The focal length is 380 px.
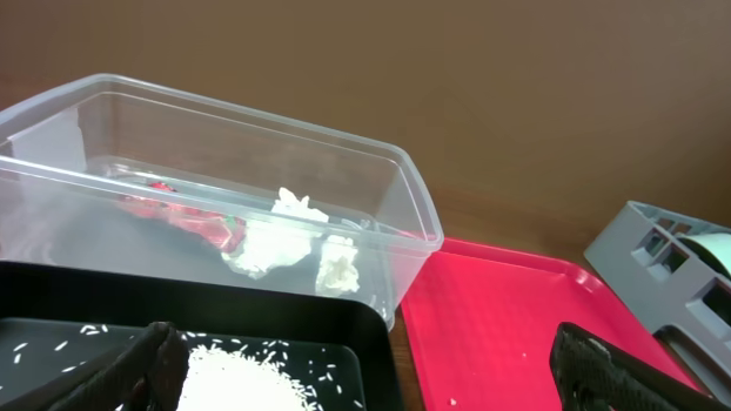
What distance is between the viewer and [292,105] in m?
0.56

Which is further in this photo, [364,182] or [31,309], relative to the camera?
[364,182]

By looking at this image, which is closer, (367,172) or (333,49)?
(367,172)

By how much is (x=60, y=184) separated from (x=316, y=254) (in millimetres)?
158

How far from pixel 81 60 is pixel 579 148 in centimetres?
75.1

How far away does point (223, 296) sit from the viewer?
0.859 ft

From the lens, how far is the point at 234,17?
0.50m

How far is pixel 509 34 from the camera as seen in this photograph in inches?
20.95

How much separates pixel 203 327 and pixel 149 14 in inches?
16.77

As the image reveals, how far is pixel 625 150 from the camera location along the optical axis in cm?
64.0

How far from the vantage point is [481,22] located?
52.1 cm

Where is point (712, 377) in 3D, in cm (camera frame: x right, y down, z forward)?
(35.7, 17.7, 38.3)

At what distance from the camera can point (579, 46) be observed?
1.794 ft

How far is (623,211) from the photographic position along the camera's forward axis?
527 millimetres

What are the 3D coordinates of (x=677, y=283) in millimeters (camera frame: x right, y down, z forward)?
(360, 90, 430)

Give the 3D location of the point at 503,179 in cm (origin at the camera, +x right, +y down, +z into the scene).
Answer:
(23.6, -4.5, 65.0)

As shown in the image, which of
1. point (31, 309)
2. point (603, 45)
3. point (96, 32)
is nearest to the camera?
point (31, 309)

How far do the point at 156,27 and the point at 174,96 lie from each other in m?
0.19

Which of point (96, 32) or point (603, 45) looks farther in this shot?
point (603, 45)

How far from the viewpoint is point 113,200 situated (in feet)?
0.76

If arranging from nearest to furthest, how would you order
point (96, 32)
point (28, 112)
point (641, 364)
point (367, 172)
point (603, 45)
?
point (641, 364), point (28, 112), point (367, 172), point (96, 32), point (603, 45)

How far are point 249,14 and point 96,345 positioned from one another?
0.42m

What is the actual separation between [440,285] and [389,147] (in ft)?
0.51
